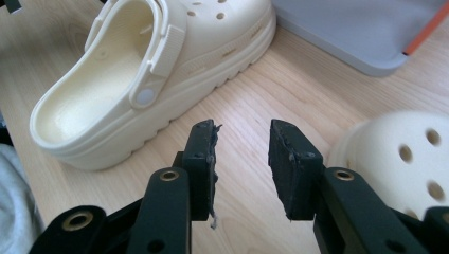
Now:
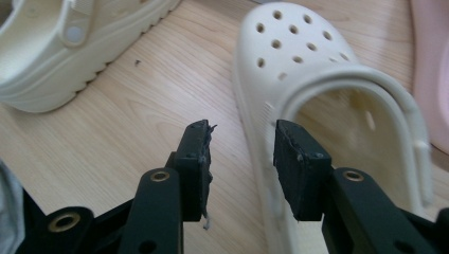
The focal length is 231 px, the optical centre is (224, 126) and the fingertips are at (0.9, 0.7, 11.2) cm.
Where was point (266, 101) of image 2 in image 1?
out of view
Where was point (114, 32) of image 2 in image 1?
[187, 89]
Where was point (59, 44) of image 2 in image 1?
[127, 107]
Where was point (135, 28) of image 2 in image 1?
[209, 83]
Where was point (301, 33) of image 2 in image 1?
out of view
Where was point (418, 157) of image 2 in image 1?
out of view
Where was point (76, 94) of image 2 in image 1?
[132, 154]
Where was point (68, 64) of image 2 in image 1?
[131, 125]
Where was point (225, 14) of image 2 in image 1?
[318, 80]
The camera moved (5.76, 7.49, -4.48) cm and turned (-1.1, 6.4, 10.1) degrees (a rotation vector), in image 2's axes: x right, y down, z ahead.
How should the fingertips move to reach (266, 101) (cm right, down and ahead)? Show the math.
Match in image 1: out of view, so can't triangulate
Estimated depth ≈ 16.0 cm
Right of the camera = (x - centre x) × depth / focal length = (266 - 224) × 16.0 / 231 = 2.9 cm
Down from the camera = (y - centre y) × depth / focal length = (101 - 126) × 16.0 / 231 = -1.7 cm
From the fingertips = (right, down, depth) - fingertips = (2.9, -1.7, 16.0) - (0.9, 0.7, 11.2) = (2.0, -2.4, 4.8) cm
Would the fingertips close on that exact spot? no
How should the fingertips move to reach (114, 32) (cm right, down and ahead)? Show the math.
Match in image 1: (187, 89)
Lens distortion: small
Corrected for the turn = (187, 89) rotated by (1.1, -6.4, -10.1) degrees = (153, 93)
Parallax in y = 93 - 32 = 61 px
Pixels from centre = 93 - 126 = -33 px
Depth = (focal length × move down - pixels from centre × move ahead) / parallax = (231 × 7.49 - (-33) × (-4.48)) / 61 = (1730.19 - 147.84) / 61 = 1582.35 / 61 = 25.9 cm
Right of the camera ≈ -12.4 cm
Down from the camera ≈ -10.7 cm
From the fingertips = (right, down, depth) - fingertips = (-12.4, -10.7, 25.9) - (0.9, 0.7, 11.2) = (-13.3, -11.4, 14.7) cm
Would the fingertips close on that exact spot? no
